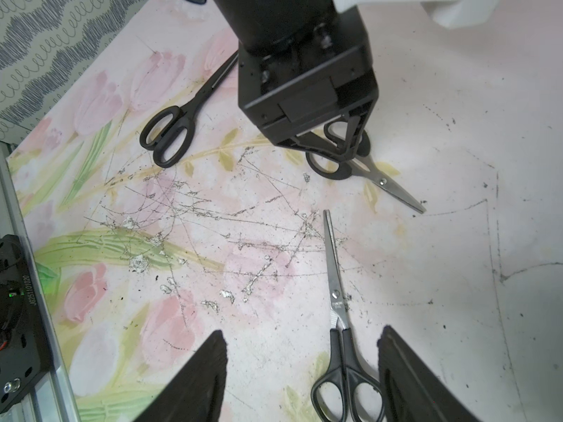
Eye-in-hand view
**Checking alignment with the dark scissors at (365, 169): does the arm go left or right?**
Right.

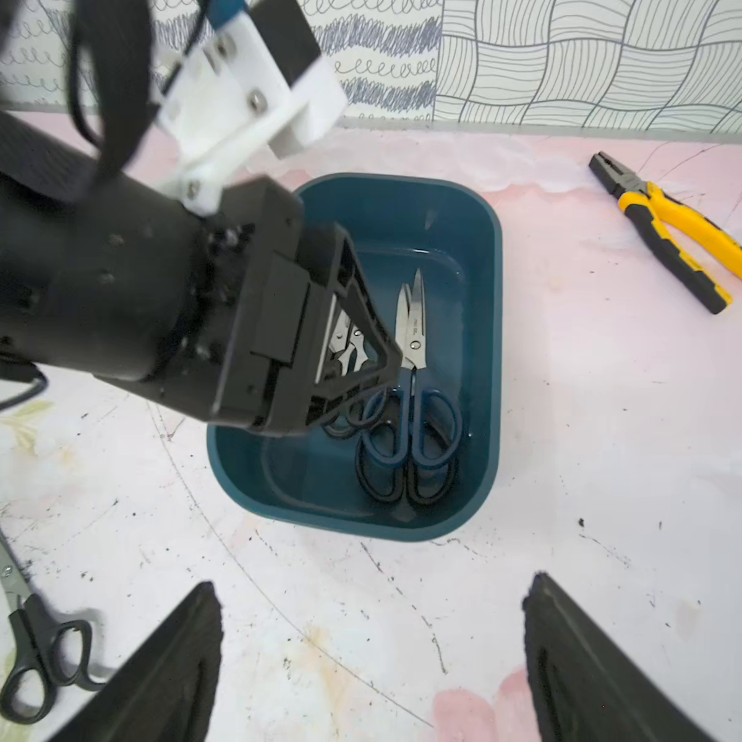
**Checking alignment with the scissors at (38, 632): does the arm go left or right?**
Left.

